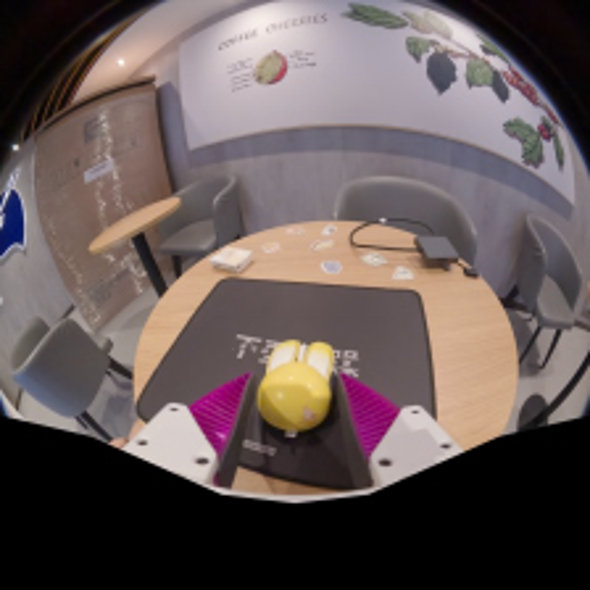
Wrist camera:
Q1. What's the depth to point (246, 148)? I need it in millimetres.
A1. That's 1316 mm.

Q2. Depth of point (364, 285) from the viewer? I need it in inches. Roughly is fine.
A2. Maybe 13 in.

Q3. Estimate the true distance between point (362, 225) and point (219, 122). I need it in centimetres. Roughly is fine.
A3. They're about 143 cm apart.

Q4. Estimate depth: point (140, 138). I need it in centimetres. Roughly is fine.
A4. Somewhere near 121 cm.

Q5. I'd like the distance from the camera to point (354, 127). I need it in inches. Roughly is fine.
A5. Somewhere near 39 in.

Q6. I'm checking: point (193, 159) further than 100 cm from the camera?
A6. Yes

